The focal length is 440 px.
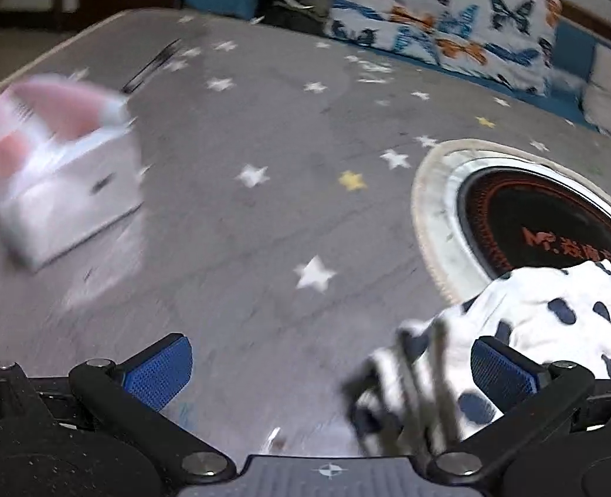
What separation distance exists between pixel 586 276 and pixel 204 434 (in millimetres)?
257

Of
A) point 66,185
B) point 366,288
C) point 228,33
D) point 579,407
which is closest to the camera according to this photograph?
point 579,407

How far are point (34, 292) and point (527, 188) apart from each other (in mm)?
427

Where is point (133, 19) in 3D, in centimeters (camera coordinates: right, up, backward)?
(-25.5, 32.7, -53.7)

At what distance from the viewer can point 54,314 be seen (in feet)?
0.675

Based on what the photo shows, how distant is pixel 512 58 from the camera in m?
1.661

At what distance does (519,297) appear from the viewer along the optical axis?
0.703 ft

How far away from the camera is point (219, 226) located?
0.275m

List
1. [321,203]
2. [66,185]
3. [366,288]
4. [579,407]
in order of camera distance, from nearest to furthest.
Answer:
1. [579,407]
2. [66,185]
3. [366,288]
4. [321,203]

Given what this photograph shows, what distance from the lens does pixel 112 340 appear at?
0.672ft

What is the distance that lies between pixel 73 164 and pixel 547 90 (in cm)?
205.3

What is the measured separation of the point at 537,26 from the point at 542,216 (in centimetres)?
175.8

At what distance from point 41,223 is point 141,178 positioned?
0.097 metres

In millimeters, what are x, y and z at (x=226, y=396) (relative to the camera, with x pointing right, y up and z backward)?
(-38, -70, -197)

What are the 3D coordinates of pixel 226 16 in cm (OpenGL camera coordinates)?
(-26.3, 73.3, -124.3)

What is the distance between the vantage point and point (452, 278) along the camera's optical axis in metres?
0.283

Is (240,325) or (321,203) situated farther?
(321,203)

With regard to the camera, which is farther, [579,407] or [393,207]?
[393,207]

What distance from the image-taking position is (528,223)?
352 mm

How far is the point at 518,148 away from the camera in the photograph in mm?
453

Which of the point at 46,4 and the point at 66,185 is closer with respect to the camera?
the point at 66,185

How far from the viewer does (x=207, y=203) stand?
28.9cm

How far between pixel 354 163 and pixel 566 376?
0.290m
